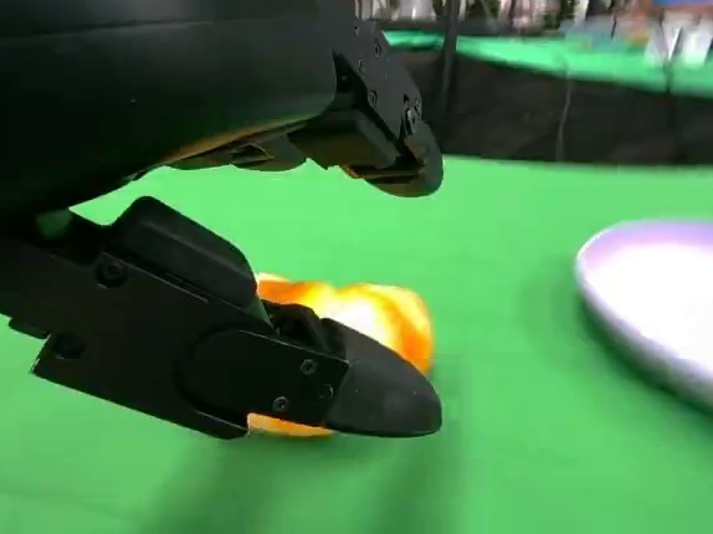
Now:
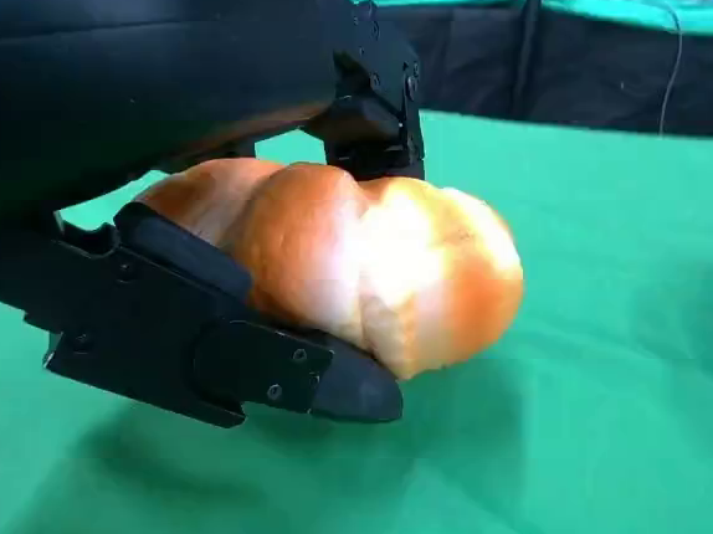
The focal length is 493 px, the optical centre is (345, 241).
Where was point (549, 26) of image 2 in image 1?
[463, 68]
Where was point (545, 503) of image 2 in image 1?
[458, 409]
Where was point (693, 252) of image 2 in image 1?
[560, 257]
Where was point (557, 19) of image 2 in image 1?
[469, 62]
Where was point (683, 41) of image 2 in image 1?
[571, 85]
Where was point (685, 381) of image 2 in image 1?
[544, 339]
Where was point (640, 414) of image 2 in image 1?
[516, 359]
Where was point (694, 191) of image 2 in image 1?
[567, 212]
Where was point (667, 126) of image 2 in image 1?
[563, 152]
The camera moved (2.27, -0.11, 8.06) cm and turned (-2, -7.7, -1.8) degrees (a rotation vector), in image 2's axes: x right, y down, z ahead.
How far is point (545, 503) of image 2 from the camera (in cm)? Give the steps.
Match in image 1: (458, 409)
Lens distortion: small
With the camera's turn undone = (458, 409) rotated by (2, 7.7, 1.8) degrees = (523, 401)
Disparity in y = 401 − 503 = -102 px
Pixels from centre = 401 − 241 = 160 px
Depth = (focal length × move down − pixels from centre × move ahead) / disparity = (493 × (-0.11) − 160 × 8.06) / (-102) = (-54.23 − 1289.6) / (-102) = -1343.83 / (-102) = 13.2 cm
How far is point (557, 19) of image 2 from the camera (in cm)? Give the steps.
Match in image 1: (469, 62)
Lens distortion: small
With the camera's turn undone = (469, 62) rotated by (2, 7.7, 1.8) degrees = (551, 39)
Disparity in y = 39 − 19 = 20 px
Pixels from centre = 39 − 241 = -202 px
Depth = (focal length × move down − pixels from centre × move ahead) / disparity = (493 × (-0.11) − (-202) × 8.06) / 20 = (-54.23 − (-1628.12)) / 20 = 1573.89 / 20 = 78.7 cm
